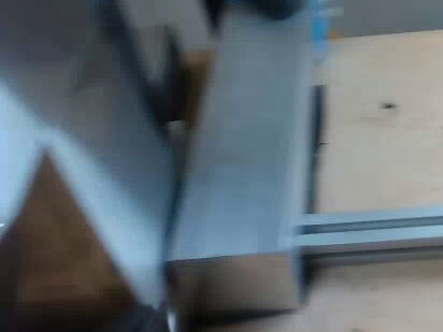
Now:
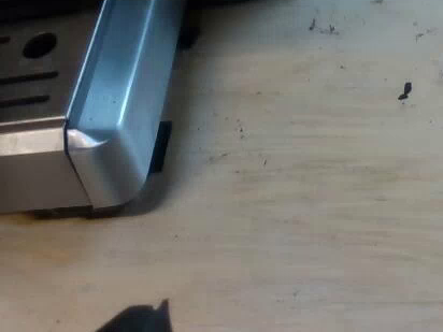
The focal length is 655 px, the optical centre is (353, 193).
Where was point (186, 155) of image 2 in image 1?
out of view
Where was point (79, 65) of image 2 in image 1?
out of view
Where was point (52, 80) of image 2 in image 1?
out of view
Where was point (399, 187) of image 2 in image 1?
out of view
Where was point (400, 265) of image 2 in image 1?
out of view
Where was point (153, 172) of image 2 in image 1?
out of view
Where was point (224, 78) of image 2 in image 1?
out of view
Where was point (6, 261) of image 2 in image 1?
out of view
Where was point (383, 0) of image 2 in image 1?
[362, 329]
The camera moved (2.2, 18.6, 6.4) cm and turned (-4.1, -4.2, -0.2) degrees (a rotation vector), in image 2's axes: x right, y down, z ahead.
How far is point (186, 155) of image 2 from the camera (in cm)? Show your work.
In image 1: out of view, so can't triangulate
Estimated depth ≈ 36.8 cm
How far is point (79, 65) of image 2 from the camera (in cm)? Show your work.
In image 1: out of view, so can't triangulate
Estimated depth ≈ 33.9 cm
